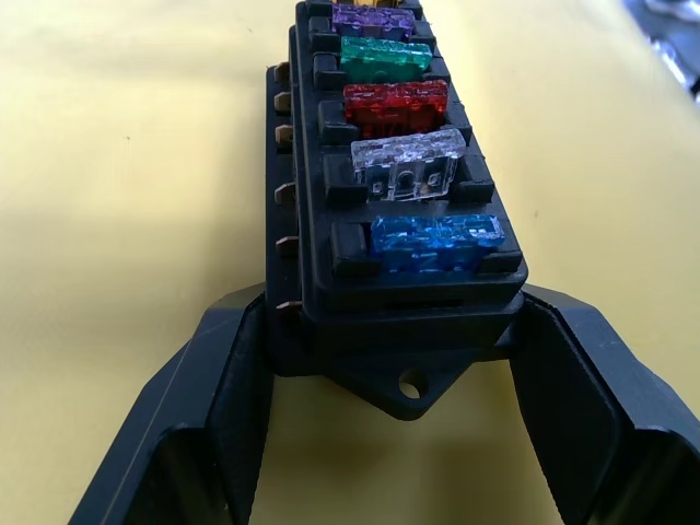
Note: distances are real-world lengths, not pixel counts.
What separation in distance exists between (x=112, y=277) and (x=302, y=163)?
0.053 meters

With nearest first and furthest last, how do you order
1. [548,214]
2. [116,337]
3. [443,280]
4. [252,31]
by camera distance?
[443,280] < [116,337] < [548,214] < [252,31]

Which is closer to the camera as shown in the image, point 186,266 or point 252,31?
point 186,266

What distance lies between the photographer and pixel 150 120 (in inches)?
5.25

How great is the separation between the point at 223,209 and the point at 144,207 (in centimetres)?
2.1

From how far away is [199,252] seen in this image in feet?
0.344

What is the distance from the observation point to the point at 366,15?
10.9cm

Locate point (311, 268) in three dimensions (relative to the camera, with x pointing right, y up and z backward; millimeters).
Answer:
(-7, -1, -72)

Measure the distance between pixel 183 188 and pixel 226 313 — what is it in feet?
0.189

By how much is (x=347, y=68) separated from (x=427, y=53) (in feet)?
0.064

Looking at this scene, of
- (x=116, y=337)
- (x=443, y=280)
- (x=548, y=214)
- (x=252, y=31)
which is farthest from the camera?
(x=252, y=31)

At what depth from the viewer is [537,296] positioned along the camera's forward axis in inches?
3.13

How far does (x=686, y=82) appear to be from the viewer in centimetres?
17.7

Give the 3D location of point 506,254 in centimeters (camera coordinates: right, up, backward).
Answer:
(2.5, 0.1, -6.9)

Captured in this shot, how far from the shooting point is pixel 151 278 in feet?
0.327

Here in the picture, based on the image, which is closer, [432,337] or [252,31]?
[432,337]

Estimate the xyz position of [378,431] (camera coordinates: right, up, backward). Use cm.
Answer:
(0.6, -3.5, -8.7)

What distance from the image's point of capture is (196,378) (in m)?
0.061

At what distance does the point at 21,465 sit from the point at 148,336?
0.031 meters

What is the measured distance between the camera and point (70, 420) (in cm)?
8.2

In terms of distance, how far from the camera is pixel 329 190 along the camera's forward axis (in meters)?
0.074

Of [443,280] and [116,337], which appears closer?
[443,280]
